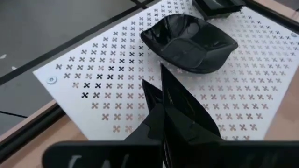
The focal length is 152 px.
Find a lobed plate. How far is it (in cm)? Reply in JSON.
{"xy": [189, 42], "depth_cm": 16.5}
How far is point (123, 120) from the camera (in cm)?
14.0
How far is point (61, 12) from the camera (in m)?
1.642
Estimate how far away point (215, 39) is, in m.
0.176
